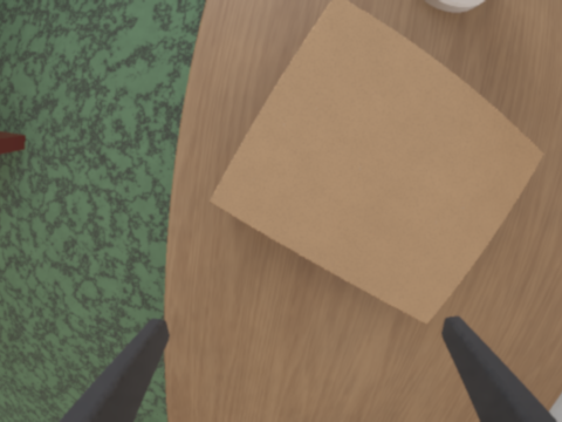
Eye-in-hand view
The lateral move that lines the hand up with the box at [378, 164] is 0.058 metres to the right.
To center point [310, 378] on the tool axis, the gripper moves 0.007 metres to the right and 0.226 metres down.
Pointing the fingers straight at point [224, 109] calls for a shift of 0.071 metres to the left and 0.068 metres up.
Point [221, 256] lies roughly 0.240 metres from the fingertips.
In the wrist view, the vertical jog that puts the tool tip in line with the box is 0.025 metres up.
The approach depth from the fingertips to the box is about 0.173 metres.
